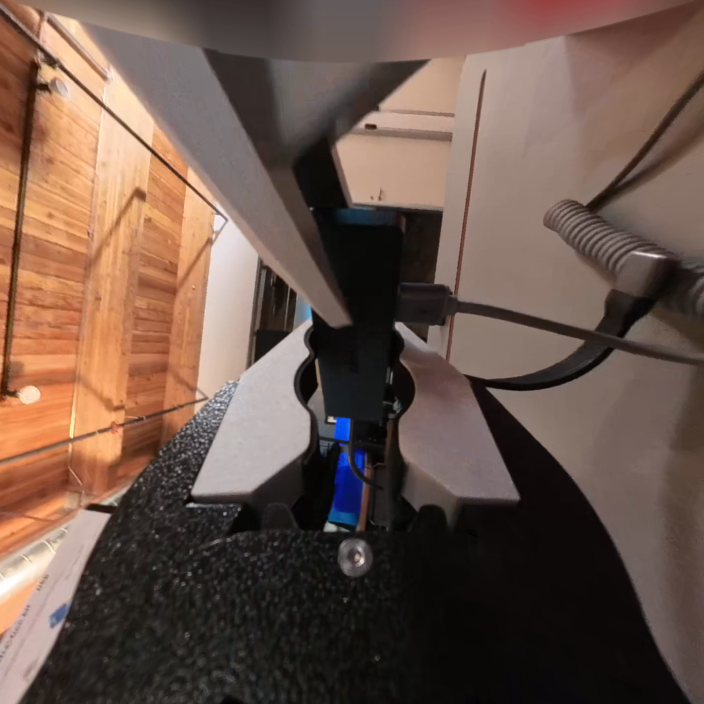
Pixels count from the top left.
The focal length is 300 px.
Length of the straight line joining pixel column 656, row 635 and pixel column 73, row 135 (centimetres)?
384
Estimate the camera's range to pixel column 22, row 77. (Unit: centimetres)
206
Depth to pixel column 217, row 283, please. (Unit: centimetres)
398
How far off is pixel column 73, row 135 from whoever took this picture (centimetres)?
243
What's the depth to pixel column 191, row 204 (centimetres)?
388
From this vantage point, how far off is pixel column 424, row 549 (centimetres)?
5
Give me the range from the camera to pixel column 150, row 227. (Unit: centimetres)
337
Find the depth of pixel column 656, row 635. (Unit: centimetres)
11
